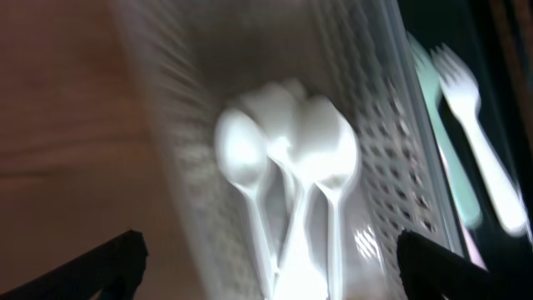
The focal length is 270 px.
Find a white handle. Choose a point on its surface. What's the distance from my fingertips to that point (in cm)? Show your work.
Where the fingertips would meet: pixel (265, 246), depth ≈ 9.5 cm
White handle: pixel (511, 215), depth ≈ 22.0 cm
Ahead = object depth − fingertip depth = 22.0 − 9.5 = 12.5 cm
Right of the fingertips ≈ 20.1 cm
Down from the fingertips ≈ 2.0 cm
Distance = √(ahead² + right² + down²) = √(12.5² + 20.1² + 2.0²) = 23.8 cm
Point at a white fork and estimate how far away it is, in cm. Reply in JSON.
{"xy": [458, 80], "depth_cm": 20.8}
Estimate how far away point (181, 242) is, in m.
0.221
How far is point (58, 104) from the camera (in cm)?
21.2
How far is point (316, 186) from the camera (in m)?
0.219
